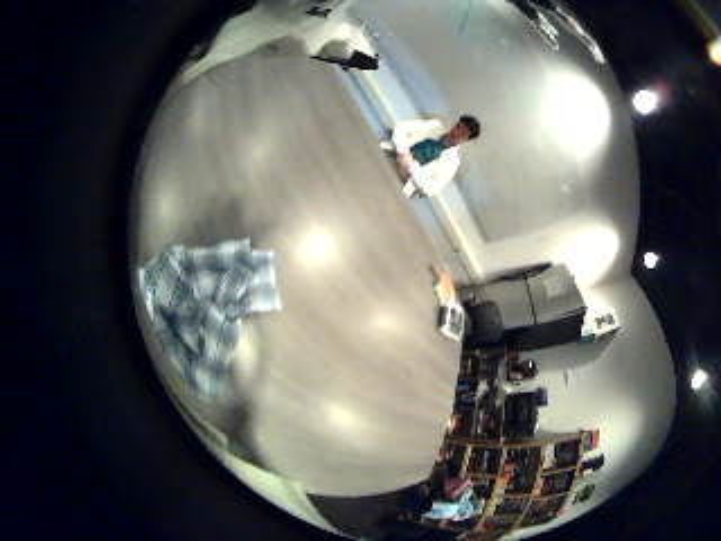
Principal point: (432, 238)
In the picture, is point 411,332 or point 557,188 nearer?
point 411,332

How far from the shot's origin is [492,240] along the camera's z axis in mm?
1992

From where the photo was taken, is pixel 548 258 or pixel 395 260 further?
pixel 548 258

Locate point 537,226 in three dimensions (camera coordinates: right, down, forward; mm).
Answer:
(1195, -135, 1742)

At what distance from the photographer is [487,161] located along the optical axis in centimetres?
154.6

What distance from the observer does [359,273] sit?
1.493 feet

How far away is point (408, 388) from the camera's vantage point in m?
0.433

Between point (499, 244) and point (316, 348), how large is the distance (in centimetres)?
203.1

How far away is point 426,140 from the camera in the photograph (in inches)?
47.22

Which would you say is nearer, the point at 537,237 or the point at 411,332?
the point at 411,332

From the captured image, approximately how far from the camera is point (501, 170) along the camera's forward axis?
1.556 meters

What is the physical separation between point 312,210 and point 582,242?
249.2 centimetres

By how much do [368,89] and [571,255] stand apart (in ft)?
10.093

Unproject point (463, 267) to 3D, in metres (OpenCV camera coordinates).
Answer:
(0.419, 0.399, 2.304)

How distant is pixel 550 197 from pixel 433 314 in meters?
1.681

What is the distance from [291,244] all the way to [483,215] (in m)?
1.809

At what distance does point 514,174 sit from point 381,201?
4.752 feet

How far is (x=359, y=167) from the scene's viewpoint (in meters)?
0.587

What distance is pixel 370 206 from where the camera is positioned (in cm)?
58.4

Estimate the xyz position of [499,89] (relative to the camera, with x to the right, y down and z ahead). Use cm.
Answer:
(60.1, -135.4, 114.6)

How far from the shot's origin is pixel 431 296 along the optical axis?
74.0cm

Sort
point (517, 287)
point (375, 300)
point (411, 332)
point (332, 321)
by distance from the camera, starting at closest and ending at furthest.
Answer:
1. point (332, 321)
2. point (375, 300)
3. point (411, 332)
4. point (517, 287)

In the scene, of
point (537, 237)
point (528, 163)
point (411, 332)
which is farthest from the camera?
point (537, 237)
